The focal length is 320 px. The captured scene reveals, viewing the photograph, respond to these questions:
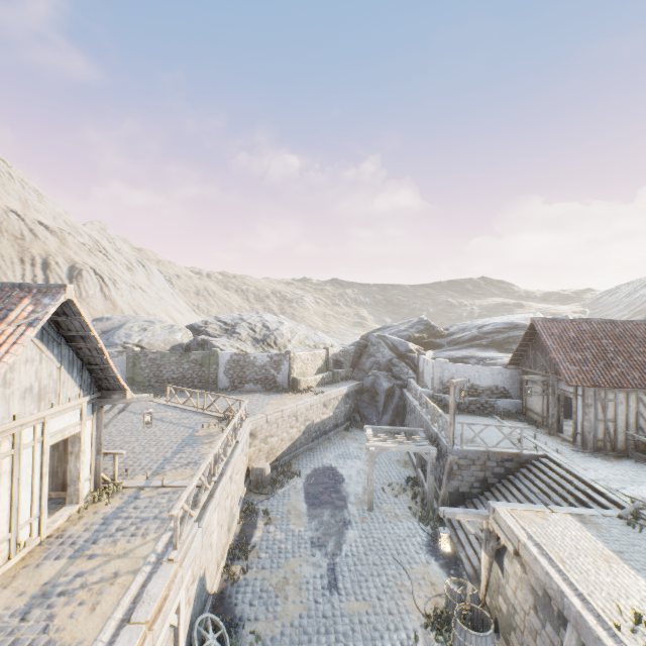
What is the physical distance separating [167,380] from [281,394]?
9.08 meters

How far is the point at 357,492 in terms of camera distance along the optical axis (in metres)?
16.8

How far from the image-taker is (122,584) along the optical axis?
650 cm

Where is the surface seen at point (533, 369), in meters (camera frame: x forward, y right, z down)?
(18.25, 11.89, 2.65)

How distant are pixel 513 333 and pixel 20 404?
36.5 metres

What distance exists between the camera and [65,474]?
9.66 metres

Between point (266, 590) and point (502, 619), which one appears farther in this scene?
point (266, 590)

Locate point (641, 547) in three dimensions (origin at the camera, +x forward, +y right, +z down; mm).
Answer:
(8094, 7980, 5628)

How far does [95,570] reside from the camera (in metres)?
6.84

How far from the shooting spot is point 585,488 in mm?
11406

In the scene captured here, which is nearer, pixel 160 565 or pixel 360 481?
pixel 160 565

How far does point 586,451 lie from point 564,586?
32.6 ft

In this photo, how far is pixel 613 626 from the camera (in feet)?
19.0

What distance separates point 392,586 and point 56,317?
12.7 m

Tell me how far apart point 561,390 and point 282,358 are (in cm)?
1814

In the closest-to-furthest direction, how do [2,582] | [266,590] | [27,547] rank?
[2,582] < [27,547] < [266,590]

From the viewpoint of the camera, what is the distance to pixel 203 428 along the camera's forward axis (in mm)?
16234

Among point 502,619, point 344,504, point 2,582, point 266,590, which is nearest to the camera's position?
point 2,582

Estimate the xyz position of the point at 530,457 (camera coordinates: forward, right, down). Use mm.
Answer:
(14070, 9036, 5870)

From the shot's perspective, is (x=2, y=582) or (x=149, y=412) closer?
(x=2, y=582)

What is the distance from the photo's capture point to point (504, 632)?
27.9 feet

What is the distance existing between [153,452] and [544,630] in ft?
43.5

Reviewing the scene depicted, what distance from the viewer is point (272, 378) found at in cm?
2595
